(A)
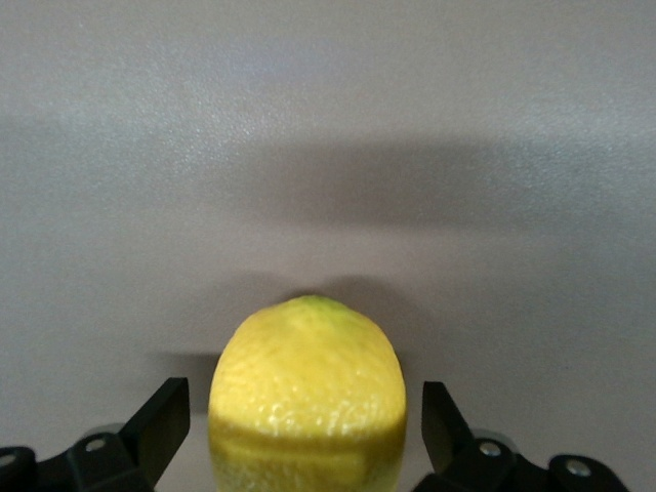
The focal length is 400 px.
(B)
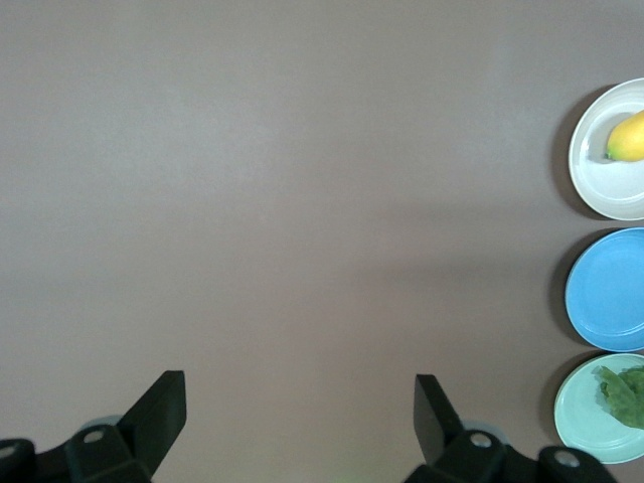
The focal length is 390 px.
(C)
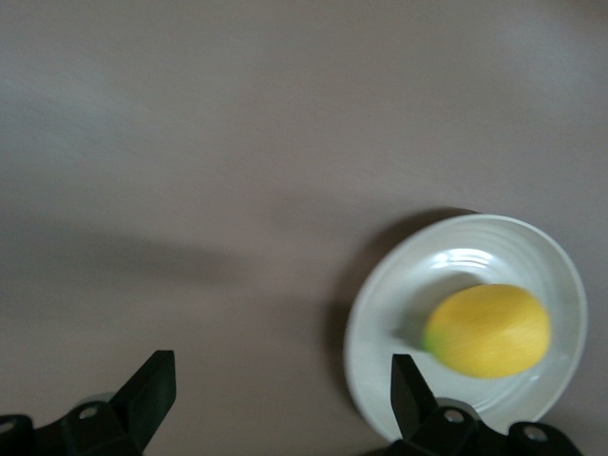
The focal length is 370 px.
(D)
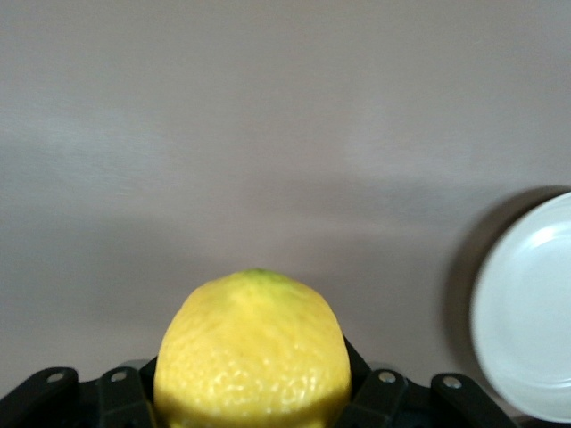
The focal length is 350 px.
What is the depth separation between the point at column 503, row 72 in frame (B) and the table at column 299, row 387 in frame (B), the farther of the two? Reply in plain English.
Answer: Roughly 3.5 in.
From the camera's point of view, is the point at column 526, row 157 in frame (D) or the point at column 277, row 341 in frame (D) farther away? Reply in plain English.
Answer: the point at column 526, row 157 in frame (D)
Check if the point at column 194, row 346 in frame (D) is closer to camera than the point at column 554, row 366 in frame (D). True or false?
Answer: True
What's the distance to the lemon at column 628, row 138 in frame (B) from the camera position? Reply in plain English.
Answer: Roughly 20.2 in.
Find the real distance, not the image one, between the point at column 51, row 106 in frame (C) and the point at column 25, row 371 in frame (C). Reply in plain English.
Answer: My estimate is 7.3 in.
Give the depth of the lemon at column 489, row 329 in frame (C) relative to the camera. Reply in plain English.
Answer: Somewhere near 9.2 in.
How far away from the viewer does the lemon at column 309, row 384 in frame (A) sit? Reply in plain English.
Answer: Roughly 4.1 in from the viewpoint.
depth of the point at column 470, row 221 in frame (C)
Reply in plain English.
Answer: Close to 10.4 in.
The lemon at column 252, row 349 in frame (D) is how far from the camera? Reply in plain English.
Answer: Estimated at 3.7 in.
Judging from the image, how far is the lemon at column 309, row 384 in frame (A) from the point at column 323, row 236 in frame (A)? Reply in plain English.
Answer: Close to 2.3 in.
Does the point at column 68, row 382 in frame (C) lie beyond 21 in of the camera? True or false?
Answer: False
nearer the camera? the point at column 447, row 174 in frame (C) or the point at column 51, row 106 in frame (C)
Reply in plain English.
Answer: Closer: the point at column 51, row 106 in frame (C)
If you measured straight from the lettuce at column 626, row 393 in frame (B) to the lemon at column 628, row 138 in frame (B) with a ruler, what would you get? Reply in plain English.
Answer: Around 15.9 in.
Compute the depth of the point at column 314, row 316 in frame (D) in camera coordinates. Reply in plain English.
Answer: Estimated at 4.4 in.
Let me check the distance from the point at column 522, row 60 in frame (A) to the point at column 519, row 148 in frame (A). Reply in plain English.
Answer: That's roughly 1.1 in.
